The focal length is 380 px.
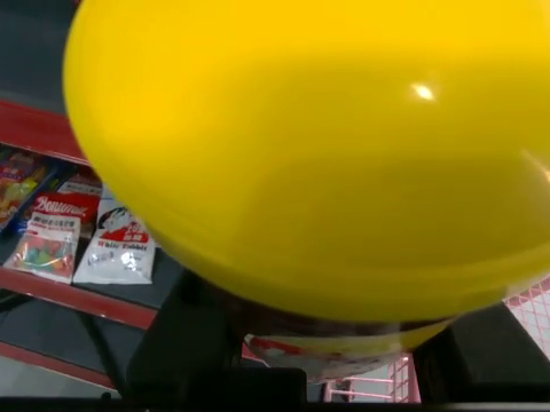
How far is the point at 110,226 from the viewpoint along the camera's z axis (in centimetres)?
71.2

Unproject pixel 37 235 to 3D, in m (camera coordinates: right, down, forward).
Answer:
(-0.443, 0.055, 0.710)

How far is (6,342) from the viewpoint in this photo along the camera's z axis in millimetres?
1009

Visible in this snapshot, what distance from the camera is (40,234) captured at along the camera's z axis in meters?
0.710

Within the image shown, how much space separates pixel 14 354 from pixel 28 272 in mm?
485

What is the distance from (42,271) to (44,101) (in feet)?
1.505

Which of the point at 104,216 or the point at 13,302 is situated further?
the point at 13,302

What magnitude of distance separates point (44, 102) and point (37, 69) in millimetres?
62

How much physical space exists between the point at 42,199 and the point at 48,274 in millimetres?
156

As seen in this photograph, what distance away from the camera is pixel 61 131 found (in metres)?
0.338

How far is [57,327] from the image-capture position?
1.031 meters

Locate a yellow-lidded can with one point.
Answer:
(359, 149)

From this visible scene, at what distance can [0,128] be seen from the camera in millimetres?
351

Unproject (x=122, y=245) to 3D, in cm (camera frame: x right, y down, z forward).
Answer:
(-28.1, 7.3, 69.7)

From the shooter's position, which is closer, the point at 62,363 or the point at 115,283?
the point at 115,283

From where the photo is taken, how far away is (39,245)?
2.307 feet

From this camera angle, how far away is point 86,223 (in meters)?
0.721

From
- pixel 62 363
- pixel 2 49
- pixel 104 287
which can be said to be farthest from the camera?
pixel 62 363
